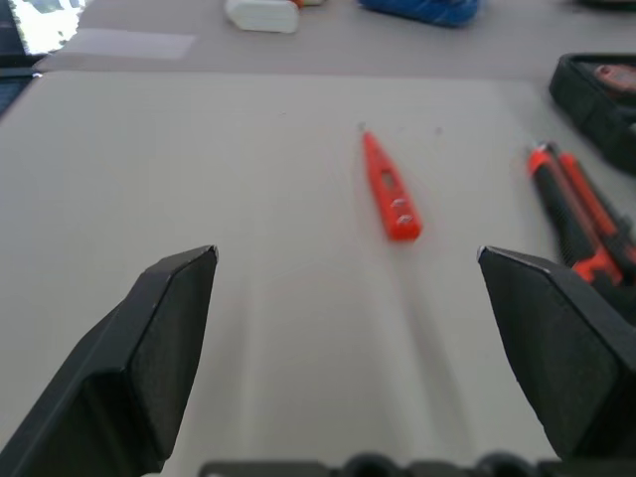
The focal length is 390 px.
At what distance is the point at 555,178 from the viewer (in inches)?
9.09

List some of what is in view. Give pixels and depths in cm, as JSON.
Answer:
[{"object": "orange screwdriver", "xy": [390, 188], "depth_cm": 21.8}, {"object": "knife", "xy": [581, 220], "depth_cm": 20.5}]

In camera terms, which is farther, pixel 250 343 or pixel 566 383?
pixel 250 343

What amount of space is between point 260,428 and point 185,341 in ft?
0.239

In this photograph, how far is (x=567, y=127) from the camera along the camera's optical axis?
11.66 inches

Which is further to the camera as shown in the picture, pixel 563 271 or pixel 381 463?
pixel 563 271

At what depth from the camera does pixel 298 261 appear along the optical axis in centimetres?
18.8

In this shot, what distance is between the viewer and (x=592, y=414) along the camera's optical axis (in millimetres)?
63

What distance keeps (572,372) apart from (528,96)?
1.062 feet

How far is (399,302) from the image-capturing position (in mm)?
176

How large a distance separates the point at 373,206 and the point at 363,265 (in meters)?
0.042

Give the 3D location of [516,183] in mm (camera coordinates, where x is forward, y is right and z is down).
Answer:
(239, 123, -35)

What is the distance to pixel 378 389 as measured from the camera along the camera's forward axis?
0.148 m

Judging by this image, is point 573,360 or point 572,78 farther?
point 572,78

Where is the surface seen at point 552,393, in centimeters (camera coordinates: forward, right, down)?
(7.2, 4.4, 2.8)

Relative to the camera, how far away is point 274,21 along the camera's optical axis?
38.6cm

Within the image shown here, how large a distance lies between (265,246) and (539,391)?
13.8 centimetres

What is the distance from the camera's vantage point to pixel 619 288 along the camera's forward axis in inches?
6.85
